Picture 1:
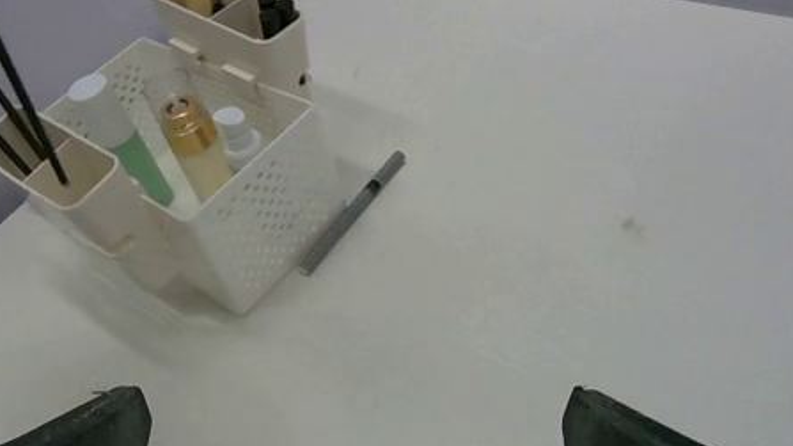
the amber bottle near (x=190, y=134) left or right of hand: left
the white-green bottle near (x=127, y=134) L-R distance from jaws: left 16.8 centimetres
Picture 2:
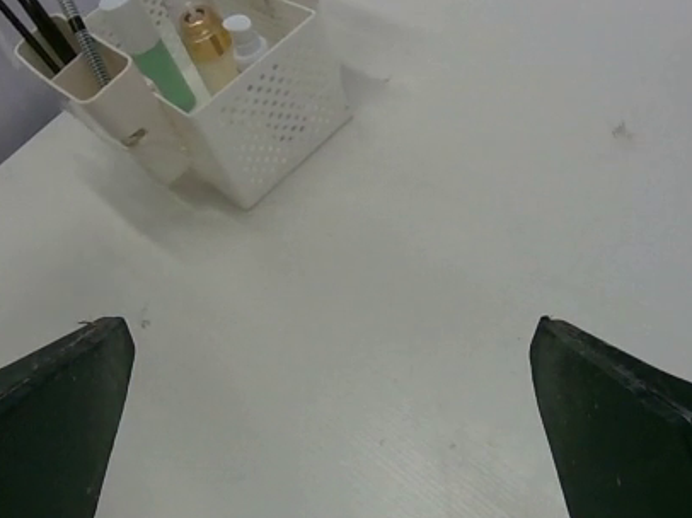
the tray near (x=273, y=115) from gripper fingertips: 35.1 centimetres
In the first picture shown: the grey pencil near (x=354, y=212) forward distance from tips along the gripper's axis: 31.4 centimetres
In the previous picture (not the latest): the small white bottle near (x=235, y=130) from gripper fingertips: 33.7 centimetres
